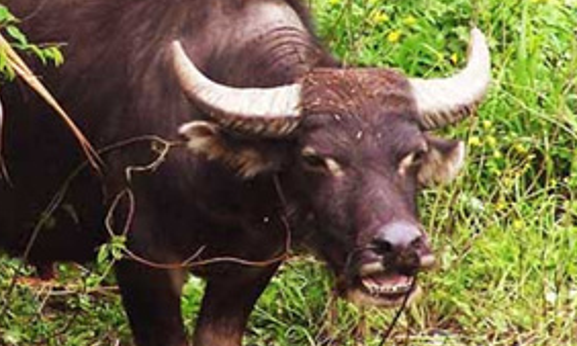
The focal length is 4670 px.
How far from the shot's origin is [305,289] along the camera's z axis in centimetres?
1366

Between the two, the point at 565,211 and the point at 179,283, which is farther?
the point at 565,211

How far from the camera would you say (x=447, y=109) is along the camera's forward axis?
1140cm

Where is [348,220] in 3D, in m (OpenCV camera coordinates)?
(0.14, 0.11, 10.86)

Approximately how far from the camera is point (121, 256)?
38.2 feet

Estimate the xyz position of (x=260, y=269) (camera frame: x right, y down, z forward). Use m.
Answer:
(-0.07, 0.25, 12.03)

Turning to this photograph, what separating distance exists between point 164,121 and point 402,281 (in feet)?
3.73

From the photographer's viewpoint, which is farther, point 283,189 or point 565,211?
point 565,211

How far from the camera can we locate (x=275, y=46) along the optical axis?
38.4 ft

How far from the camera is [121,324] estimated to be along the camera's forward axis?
13745mm

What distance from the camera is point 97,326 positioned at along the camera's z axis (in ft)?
45.1

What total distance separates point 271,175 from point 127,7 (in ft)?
3.22

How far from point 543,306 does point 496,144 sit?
4.39 feet

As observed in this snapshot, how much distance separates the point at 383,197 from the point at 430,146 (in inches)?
20.9

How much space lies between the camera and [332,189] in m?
11.0

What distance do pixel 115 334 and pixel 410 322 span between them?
916 mm

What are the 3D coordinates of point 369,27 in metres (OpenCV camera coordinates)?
(0.25, -0.46, 14.67)

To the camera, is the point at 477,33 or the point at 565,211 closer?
the point at 477,33

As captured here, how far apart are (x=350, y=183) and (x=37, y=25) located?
1583 mm

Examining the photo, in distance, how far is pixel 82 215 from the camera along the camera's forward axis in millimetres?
12195

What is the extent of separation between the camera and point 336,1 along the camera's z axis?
14606mm
